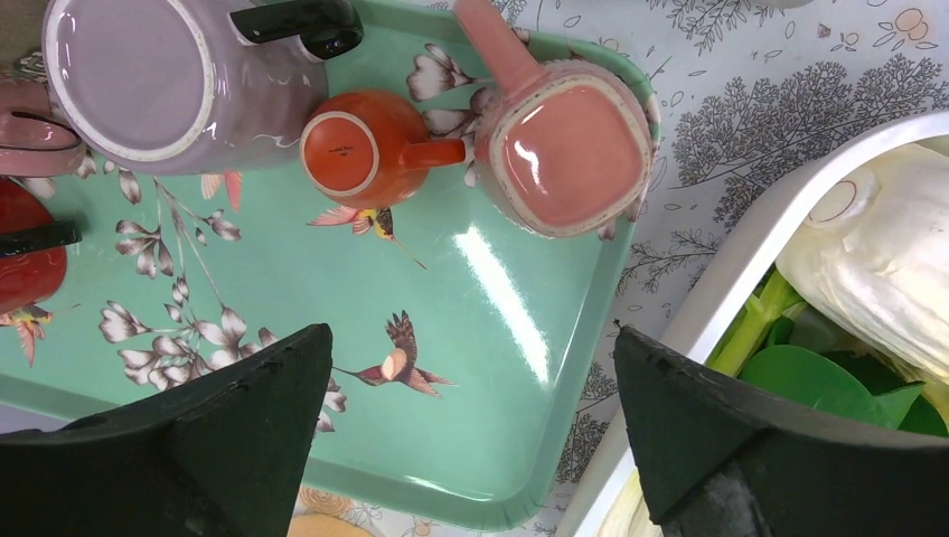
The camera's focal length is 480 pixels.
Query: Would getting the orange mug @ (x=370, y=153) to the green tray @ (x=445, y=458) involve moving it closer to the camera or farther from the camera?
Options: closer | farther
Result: farther
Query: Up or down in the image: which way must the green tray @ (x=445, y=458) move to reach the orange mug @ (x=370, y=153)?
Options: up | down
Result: up
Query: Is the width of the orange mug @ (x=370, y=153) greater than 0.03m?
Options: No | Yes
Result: Yes
